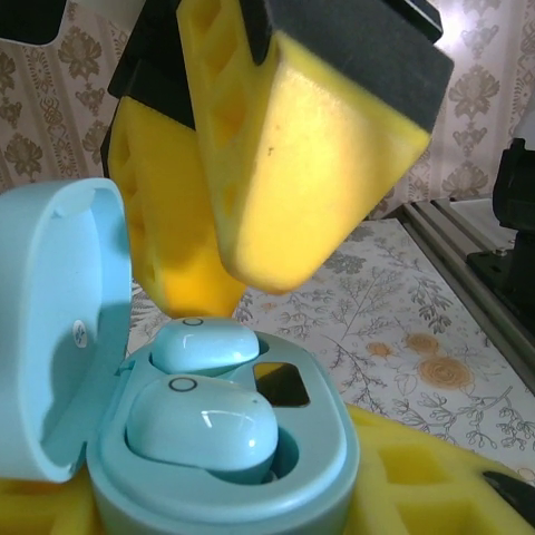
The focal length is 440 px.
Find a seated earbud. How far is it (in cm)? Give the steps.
Position in the image: (210, 424)
Opposite edges: (132, 405), (277, 443)
Size in pixels = sqrt((277 - 132)^2 + (443 - 405)^2) = 150 px
Actual size ≈ 2.0 cm
Distance from the camera = focal length * actual size / size in pixels = 440 * 2.0 / 150 = 5.9 cm
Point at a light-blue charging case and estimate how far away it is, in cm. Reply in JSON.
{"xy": [44, 387], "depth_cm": 6.1}
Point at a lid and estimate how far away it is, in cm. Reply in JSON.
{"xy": [39, 317], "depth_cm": 6.2}
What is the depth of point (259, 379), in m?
0.075
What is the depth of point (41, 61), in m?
0.656
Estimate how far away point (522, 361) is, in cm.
34.9
